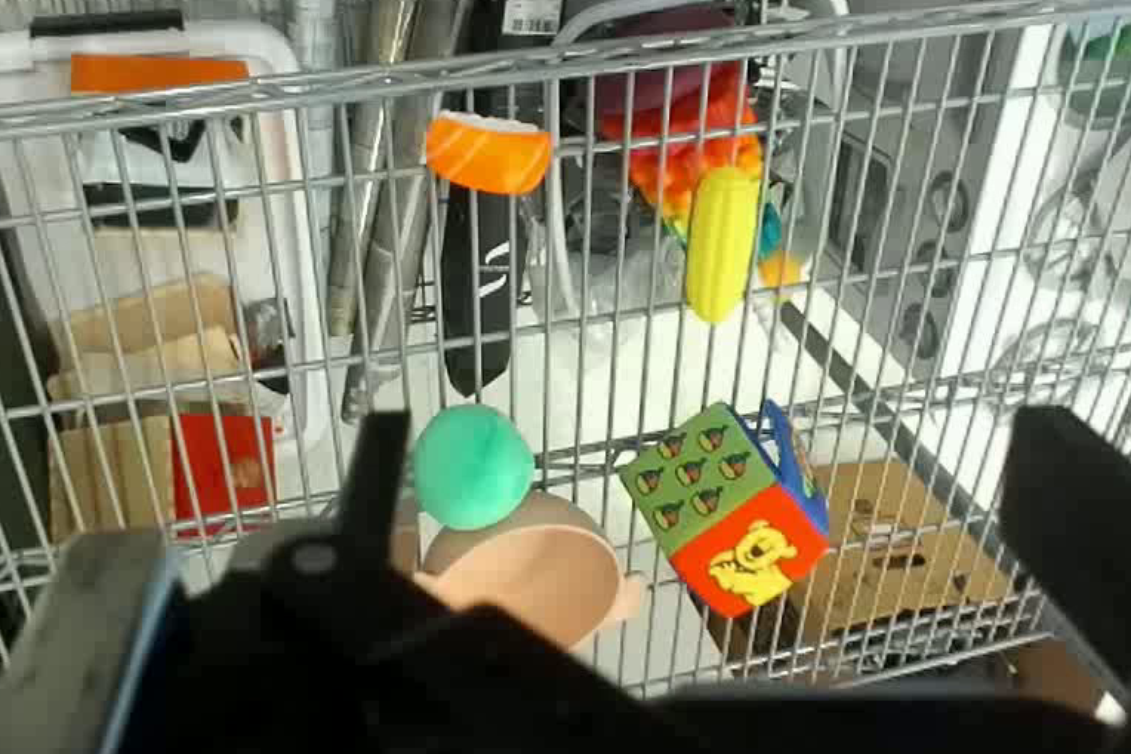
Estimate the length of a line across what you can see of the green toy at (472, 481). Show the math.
Real size ≈ 7.0 cm
Opposite edges: (472, 405), (472, 529)
Apparent size = 529 - 405 = 124 px
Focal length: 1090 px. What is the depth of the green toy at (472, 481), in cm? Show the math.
Depth = focal length · real size / apparent size = 1090 · 7.0 / 124 = 61.5 cm
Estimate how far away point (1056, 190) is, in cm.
98.4
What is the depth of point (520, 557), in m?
0.66
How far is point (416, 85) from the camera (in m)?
0.51
